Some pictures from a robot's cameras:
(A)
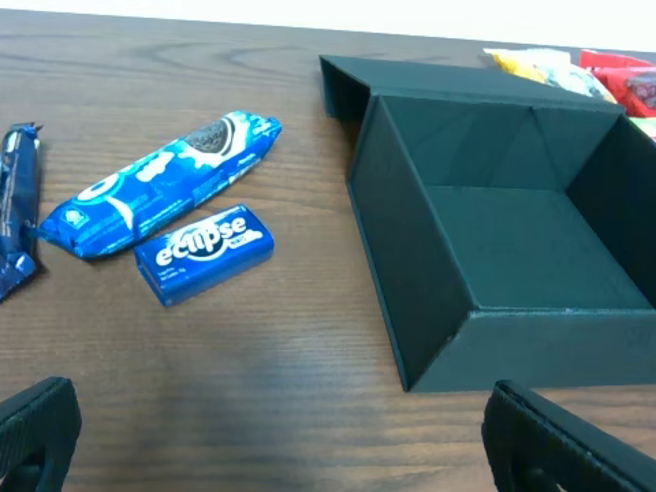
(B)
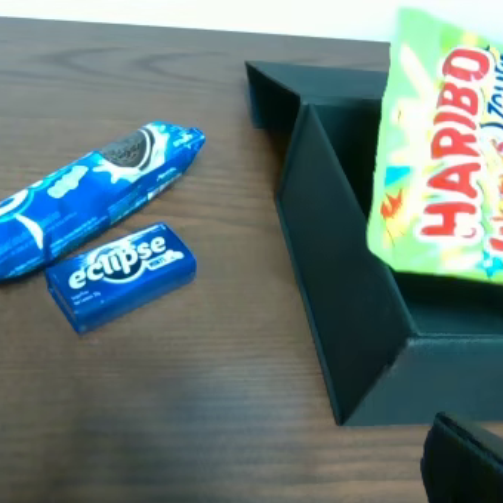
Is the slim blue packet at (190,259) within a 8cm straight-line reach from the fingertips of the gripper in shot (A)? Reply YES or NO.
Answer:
NO.
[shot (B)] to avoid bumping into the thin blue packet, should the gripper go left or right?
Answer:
right
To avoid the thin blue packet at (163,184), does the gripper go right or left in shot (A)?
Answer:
right
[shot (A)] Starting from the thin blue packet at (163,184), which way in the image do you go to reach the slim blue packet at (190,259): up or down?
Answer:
down
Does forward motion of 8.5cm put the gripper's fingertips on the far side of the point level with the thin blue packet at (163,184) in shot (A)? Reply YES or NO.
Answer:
NO.
